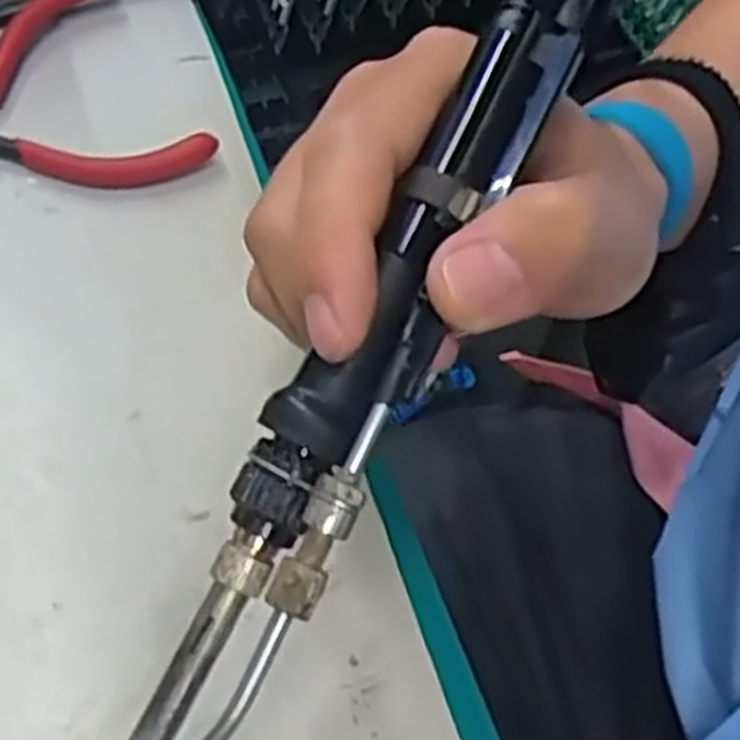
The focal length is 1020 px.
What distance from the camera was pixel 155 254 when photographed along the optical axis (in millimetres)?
338

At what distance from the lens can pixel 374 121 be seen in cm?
21.6

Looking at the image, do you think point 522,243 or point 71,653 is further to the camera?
point 71,653

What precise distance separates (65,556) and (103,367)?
0.205 feet

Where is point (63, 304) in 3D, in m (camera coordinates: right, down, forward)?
(-0.100, -0.021, 0.326)

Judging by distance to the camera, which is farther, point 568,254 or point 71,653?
point 71,653

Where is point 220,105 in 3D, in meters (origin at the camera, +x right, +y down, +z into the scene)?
(-0.055, -0.097, 0.372)

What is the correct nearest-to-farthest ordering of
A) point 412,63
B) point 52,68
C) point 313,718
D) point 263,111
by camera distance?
point 412,63 < point 313,718 < point 52,68 < point 263,111

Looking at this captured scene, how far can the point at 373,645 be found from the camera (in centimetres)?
27.2

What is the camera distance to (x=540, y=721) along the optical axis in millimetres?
504

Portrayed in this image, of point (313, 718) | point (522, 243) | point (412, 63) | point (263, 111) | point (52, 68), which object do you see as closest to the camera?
point (522, 243)

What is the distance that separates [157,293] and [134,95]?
9.1 cm

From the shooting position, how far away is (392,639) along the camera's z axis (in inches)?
10.76

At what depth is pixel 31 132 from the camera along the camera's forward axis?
353 millimetres

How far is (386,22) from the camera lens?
766mm

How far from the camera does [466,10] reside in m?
0.783

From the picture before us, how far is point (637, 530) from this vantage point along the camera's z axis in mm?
519

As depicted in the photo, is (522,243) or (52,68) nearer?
(522,243)

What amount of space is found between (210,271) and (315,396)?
5.30 inches

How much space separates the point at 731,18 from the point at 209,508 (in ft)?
0.861

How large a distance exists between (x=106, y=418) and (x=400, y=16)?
549mm

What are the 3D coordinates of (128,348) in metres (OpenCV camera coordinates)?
(-0.076, -0.007, 0.317)

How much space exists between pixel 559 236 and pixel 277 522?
0.267ft
